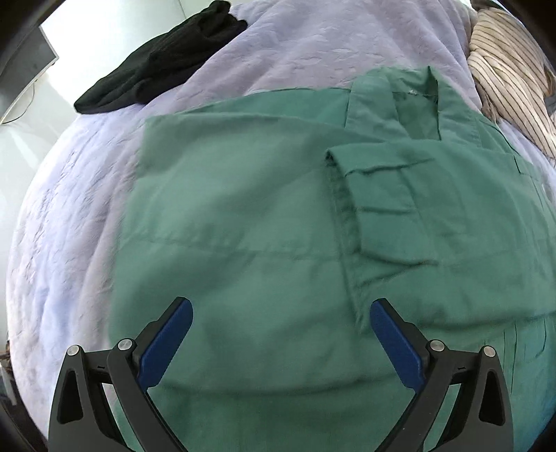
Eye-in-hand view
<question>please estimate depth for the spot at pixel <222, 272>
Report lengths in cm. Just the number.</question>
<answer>13.2</answer>
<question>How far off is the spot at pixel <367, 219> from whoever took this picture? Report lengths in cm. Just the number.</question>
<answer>13.4</answer>
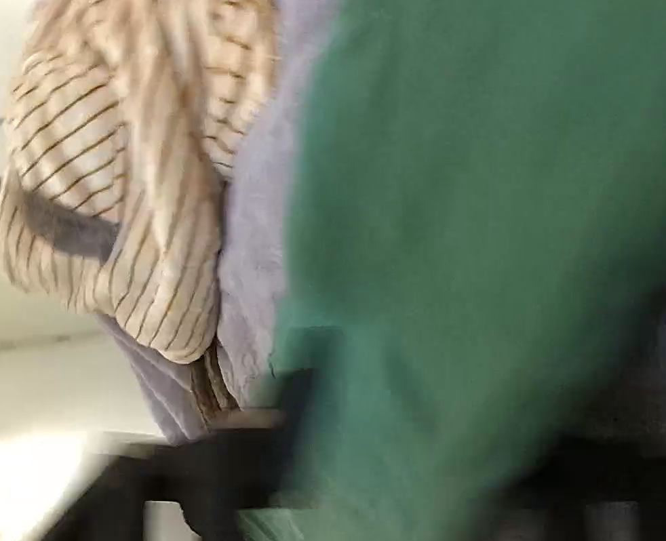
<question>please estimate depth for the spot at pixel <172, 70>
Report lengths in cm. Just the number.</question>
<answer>25.6</answer>
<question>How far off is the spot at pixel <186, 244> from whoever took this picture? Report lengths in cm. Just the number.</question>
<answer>33.6</answer>
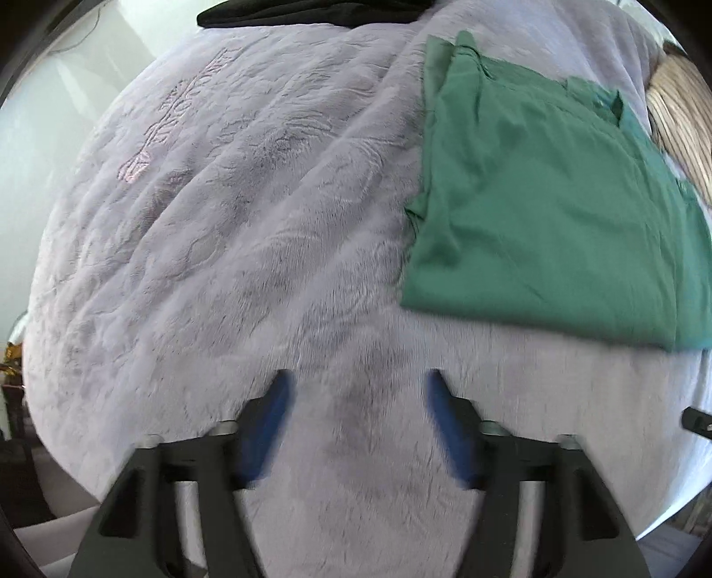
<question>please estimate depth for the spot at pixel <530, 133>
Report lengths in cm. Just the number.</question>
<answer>20.4</answer>
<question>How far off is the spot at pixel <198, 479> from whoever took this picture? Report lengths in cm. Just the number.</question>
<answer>6.0</answer>
